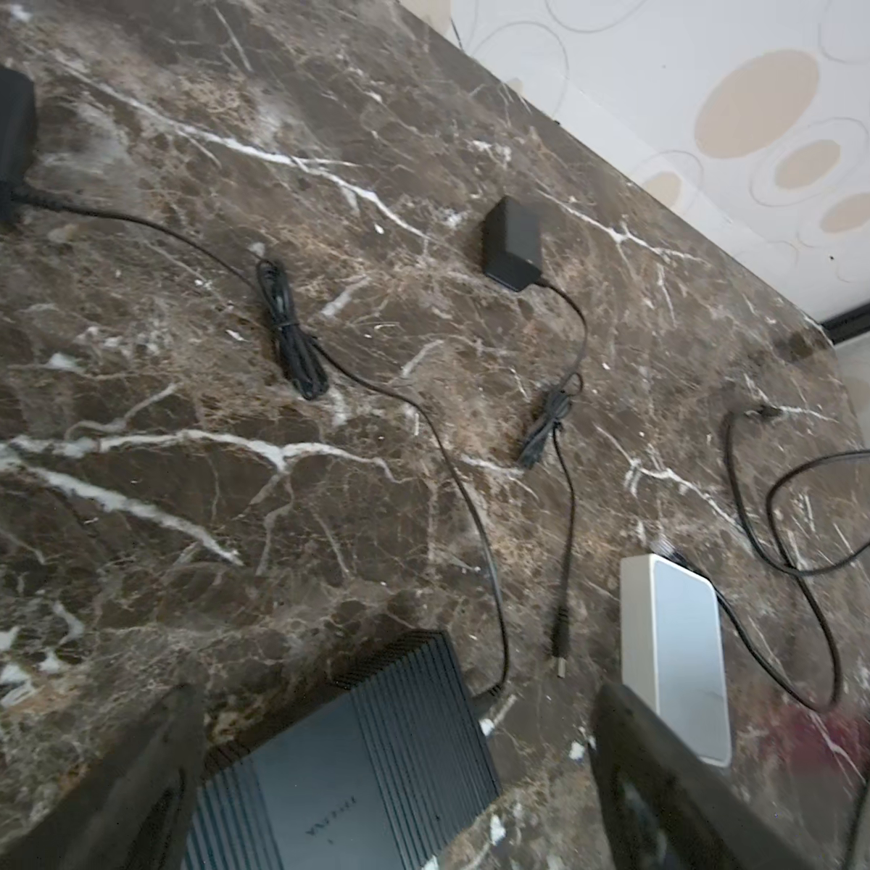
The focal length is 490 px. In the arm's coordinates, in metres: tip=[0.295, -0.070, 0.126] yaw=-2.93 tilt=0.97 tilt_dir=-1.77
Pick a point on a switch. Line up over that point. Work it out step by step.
Switch: pixel (348, 777)
Where the gripper would land: (237, 685)
Error right in the picture ~ 0.037 m
Error up in the picture ~ -0.029 m
Picture right, in the arm's axes = (cos(yaw), sin(yaw)) = (cos(-2.93), sin(-2.93)) = (-0.978, -0.210)
Picture up, in the arm's axes = (-sin(yaw), cos(yaw)) = (0.210, -0.978)
Move = error right * picture right + error up * picture up = 0.037 * (-0.978, -0.210) + (-0.029) * (0.210, -0.978) = (-0.042, 0.021) m
New position = tip + move = (0.295, -0.070) + (-0.042, 0.021) = (0.253, -0.049) m
Length of the move = sqrt((-0.042)**2 + 0.021**2) = 0.047 m
Lined up already (within 0.02 m)? 0.047 >= 0.02, so no
